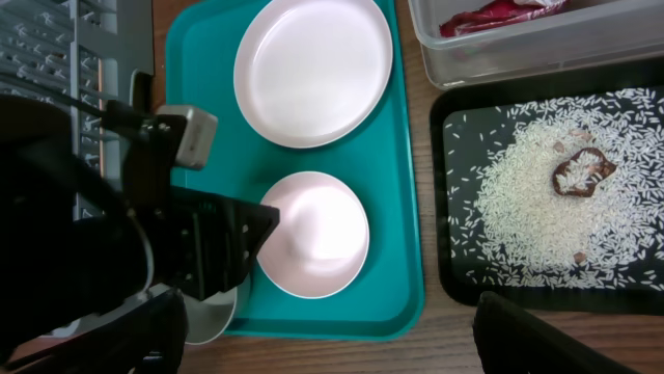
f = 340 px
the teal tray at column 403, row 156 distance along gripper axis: 250 mm
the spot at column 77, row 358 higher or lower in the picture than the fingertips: lower
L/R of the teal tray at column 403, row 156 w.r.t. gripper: right
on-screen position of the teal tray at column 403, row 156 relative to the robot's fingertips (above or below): above
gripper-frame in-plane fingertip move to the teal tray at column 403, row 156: right: 73 mm, down: 43 mm
